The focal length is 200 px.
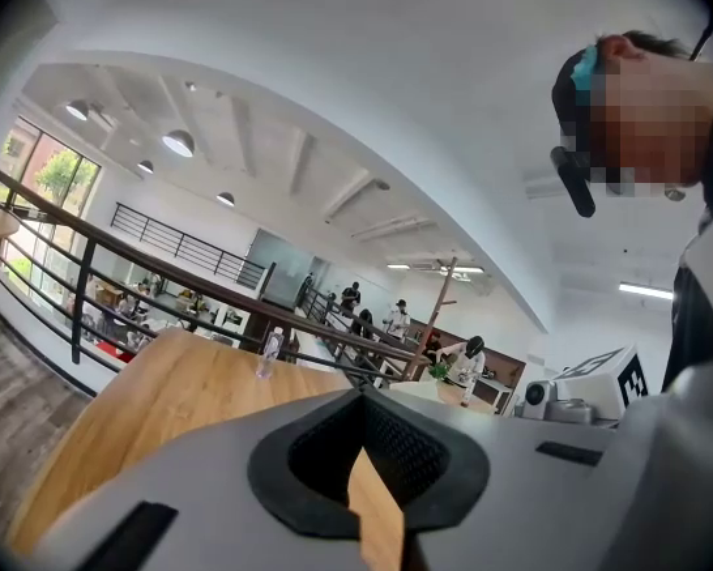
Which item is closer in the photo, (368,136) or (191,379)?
(191,379)

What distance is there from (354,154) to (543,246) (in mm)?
3181

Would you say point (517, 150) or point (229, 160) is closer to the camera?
point (517, 150)

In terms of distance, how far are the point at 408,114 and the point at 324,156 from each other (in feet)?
10.041

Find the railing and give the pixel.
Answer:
(146, 252)

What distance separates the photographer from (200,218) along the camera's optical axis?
202.53 inches

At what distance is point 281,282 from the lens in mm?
6961

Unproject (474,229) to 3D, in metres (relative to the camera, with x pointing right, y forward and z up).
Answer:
(1.049, 1.575, 0.512)

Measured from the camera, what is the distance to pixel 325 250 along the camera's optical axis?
6.852 metres

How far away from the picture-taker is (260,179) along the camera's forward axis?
553.1cm

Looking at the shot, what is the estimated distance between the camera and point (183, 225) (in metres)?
4.898

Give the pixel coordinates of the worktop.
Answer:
[173,391]

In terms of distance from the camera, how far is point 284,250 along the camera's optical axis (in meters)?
6.921

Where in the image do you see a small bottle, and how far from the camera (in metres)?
(265, 352), 0.759 metres

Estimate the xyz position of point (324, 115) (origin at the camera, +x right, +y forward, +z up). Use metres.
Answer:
(-0.199, 0.989, 1.029)

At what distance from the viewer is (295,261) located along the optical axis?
7111 mm

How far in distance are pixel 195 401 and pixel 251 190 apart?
669.5 cm

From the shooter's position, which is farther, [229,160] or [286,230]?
[286,230]

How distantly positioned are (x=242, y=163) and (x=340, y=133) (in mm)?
5293

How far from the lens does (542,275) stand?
7.975ft
